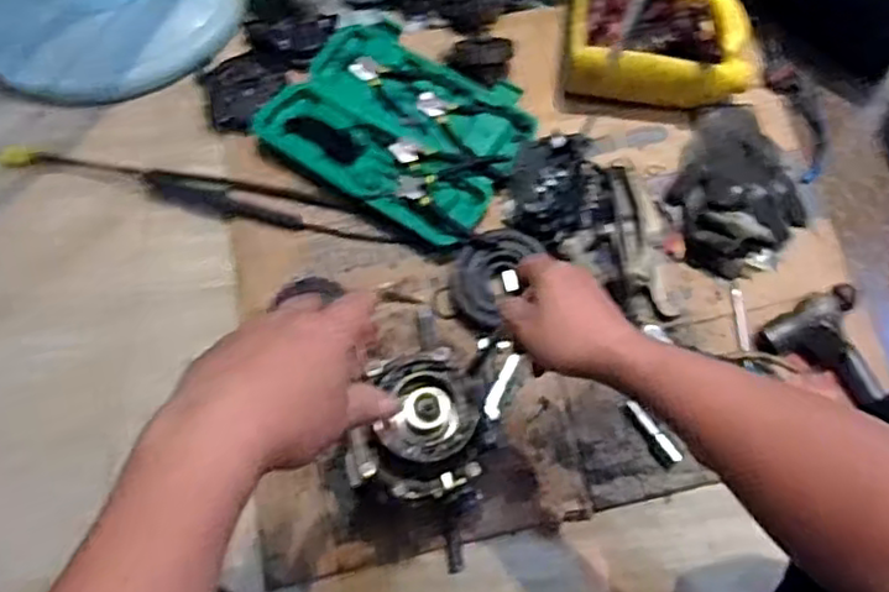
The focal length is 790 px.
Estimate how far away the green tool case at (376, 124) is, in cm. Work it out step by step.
Endpoints: (273, 95), (486, 217)
Actual span ≈ 29.7 cm
Apparent span = √((486 − 273)² + (217 − 95)²) = 245 px
Depth = focal length × actual span / apparent span = 790 × 29.7 / 245 = 95.8 cm
